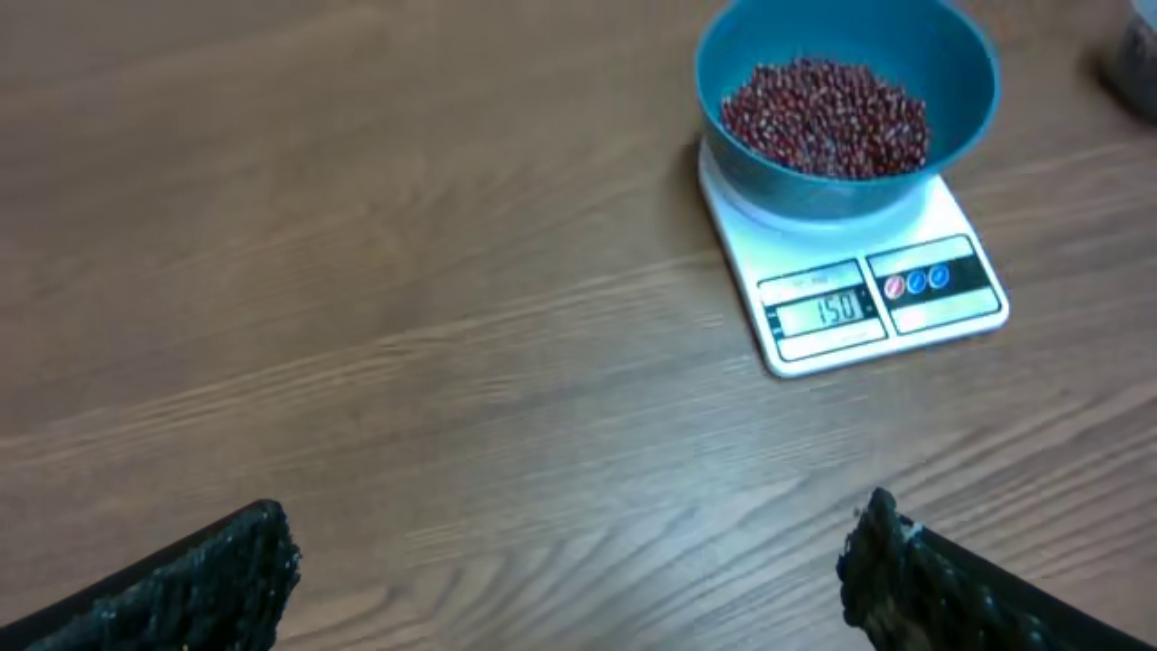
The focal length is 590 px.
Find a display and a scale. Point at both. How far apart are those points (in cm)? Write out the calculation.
Display: at (828, 310), depth ≈ 36.7 cm
Scale: at (874, 286), depth ≈ 36.9 cm
Difference in the image plane ≈ 3.3 cm
Depth difference = 36.9 − 36.7 = 0.2 cm
Distance = √(difference in the image plane² + depth difference²) = √(3.3² + 0.2²) = 3.3 cm
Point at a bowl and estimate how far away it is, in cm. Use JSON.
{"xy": [913, 38], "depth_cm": 37.2}
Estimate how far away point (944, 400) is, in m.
0.35
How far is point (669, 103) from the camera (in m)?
0.47
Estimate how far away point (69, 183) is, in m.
0.50
